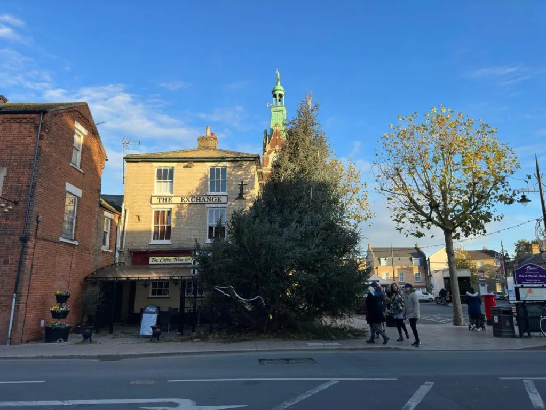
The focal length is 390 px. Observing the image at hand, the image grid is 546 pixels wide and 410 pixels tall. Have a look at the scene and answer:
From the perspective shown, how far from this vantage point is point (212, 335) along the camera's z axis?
1399 centimetres

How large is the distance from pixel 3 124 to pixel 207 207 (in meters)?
10.5

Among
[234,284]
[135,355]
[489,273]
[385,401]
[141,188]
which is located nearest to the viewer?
[385,401]

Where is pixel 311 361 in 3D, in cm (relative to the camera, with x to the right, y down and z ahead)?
(94, 382, 957)

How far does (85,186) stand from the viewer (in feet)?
57.1

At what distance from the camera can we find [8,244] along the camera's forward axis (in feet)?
44.2

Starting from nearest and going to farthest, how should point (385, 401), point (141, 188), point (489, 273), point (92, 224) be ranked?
point (385, 401) < point (92, 224) < point (141, 188) < point (489, 273)

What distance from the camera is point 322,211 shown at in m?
15.2

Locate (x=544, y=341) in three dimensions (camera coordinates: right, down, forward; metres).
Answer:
(8.72, 4.39, 12.56)

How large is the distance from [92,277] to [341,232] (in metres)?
11.0

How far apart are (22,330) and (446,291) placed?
35.6m

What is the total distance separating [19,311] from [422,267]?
6618 cm

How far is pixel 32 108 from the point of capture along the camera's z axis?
48.9 ft

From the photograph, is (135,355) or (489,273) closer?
(135,355)

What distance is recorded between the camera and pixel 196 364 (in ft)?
30.3

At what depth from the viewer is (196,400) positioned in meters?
5.74

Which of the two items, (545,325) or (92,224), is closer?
(545,325)

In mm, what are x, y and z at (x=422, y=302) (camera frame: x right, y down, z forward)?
(18080, 11814, 47277)

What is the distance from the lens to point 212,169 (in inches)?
901

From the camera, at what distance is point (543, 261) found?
45.5m

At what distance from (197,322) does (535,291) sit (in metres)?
13.8

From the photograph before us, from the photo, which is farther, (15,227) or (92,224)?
(92,224)

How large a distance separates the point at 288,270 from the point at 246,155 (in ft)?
35.7
